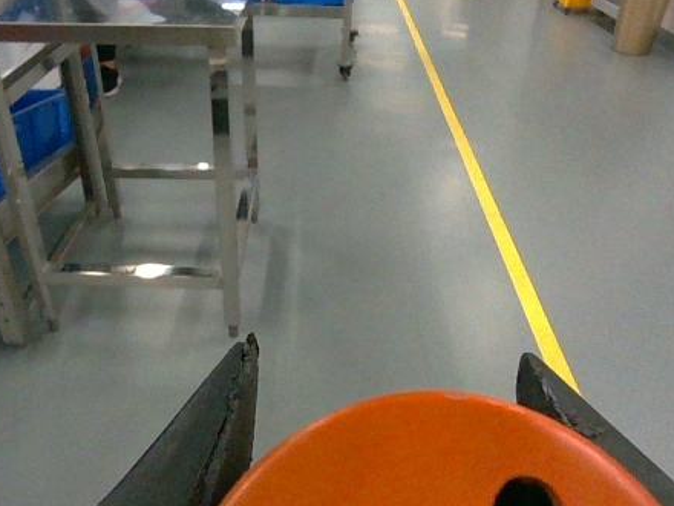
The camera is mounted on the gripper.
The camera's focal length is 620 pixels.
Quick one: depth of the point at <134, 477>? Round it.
7 centimetres
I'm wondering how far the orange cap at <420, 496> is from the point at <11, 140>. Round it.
143 centimetres
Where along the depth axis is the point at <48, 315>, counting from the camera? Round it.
155 centimetres
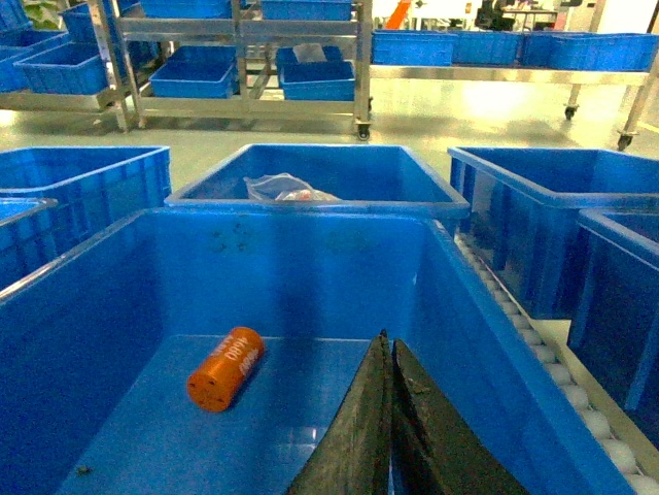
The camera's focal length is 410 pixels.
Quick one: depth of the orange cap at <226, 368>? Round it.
40 centimetres
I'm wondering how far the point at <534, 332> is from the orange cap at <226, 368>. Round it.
39 centimetres
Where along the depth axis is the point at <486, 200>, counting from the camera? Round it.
71 centimetres
